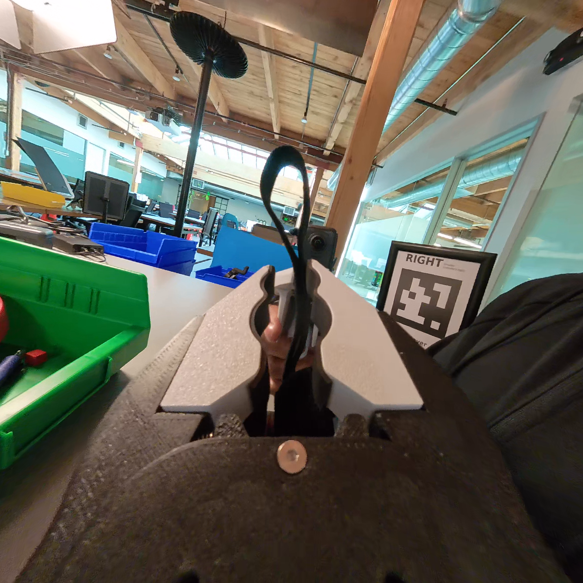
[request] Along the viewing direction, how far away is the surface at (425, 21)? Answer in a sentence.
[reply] It's about 2.40 m away.
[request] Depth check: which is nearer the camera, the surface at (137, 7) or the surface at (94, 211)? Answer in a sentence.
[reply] The nearer one is the surface at (94, 211).
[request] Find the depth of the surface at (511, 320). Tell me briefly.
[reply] Roughly 0.29 m.
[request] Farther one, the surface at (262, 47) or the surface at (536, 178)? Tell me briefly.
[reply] The surface at (262, 47), I'd say.
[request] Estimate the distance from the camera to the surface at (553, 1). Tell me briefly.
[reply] Looks like 1.53 m.
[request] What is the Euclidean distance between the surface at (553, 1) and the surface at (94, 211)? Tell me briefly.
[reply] 3.35 m or so.
